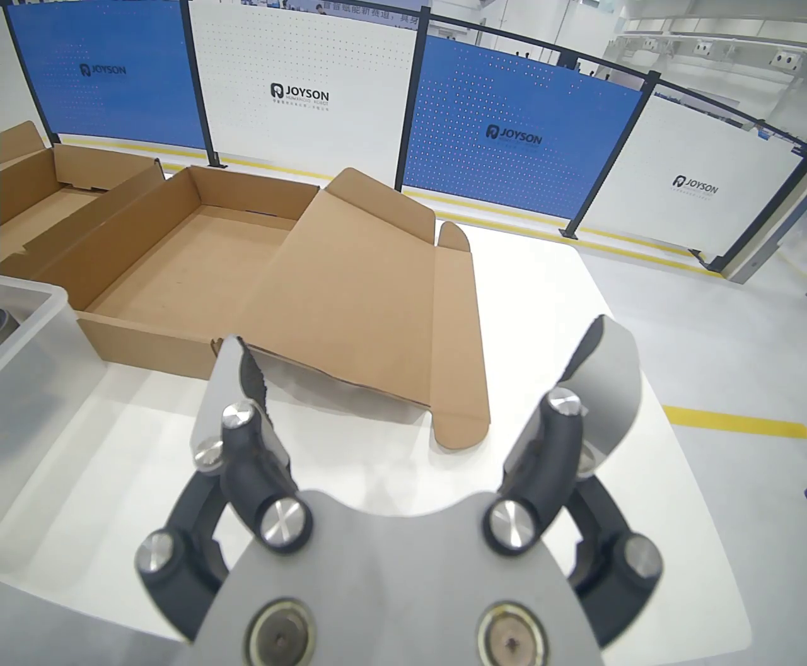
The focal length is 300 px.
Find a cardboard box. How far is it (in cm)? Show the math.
Location: (377, 301)
Edges: (94, 229), (479, 328)
Size in pixels = √((479 - 94)² + (328 - 229)²) = 398 px
Actual size ≈ 48.0 cm
Distance from the camera = focal length × actual size / size in pixels = 300 × 48.0 / 398 = 36.2 cm
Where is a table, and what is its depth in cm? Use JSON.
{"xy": [125, 440], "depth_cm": 24.3}
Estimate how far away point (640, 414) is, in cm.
34.3
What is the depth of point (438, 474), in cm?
26.9
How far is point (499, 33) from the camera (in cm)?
173.0
